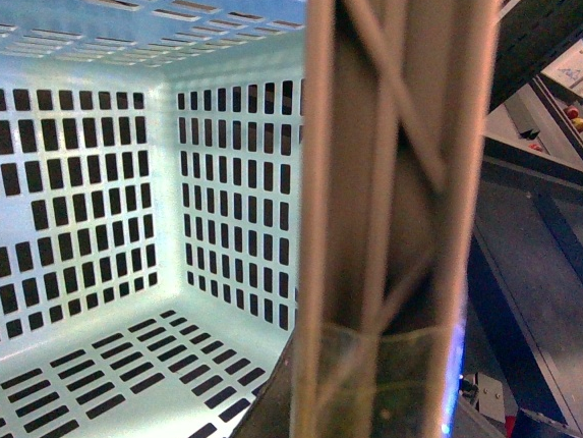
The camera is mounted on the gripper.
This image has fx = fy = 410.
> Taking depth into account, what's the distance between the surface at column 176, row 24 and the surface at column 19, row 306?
0.226 metres.
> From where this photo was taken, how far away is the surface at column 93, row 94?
0.290 metres.
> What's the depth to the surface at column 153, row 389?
0.273 metres.
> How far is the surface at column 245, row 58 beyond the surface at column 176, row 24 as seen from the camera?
0.071 metres.
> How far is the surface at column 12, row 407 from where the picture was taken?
0.253 metres.
